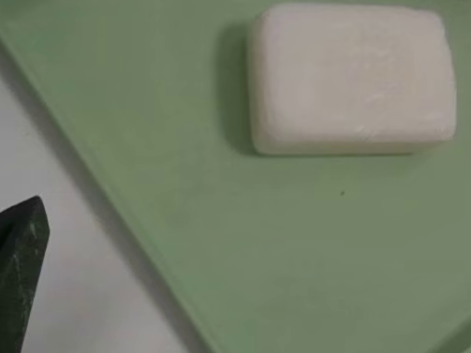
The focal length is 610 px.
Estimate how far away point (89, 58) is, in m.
0.26
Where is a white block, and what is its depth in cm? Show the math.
Pixel: (351, 77)
Edge pixels: (248, 79), (454, 79)
Size in pixels = 454 − 248 = 206 px
Actual size ≈ 8.9 cm
Distance = focal length × actual size ÷ size in pixels = 610 × 8.9 ÷ 206 = 26.4 cm
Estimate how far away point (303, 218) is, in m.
0.26
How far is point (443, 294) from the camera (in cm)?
27.1
